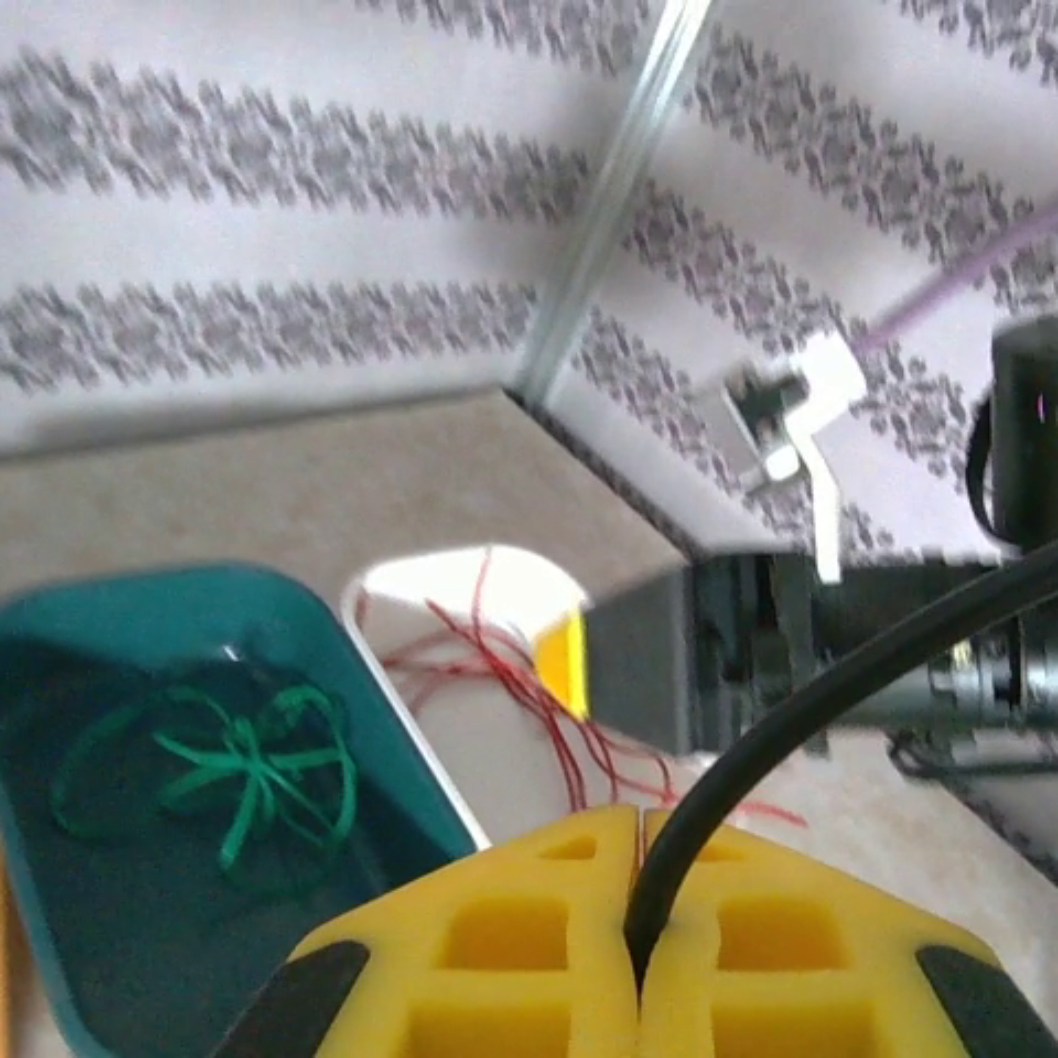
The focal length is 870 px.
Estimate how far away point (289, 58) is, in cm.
53.1
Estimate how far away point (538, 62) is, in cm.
66.8
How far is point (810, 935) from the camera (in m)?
0.071
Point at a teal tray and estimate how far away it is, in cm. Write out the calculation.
Pixel: (155, 948)
Edge pixels: (14, 885), (364, 667)
Apparent span = √((364 − 14)² + (885 − 667)²) = 412 px
Actual span ≈ 17.1 cm
Distance = focal length × actual span ÷ apparent span = 870 × 17.1 ÷ 412 = 36.1 cm
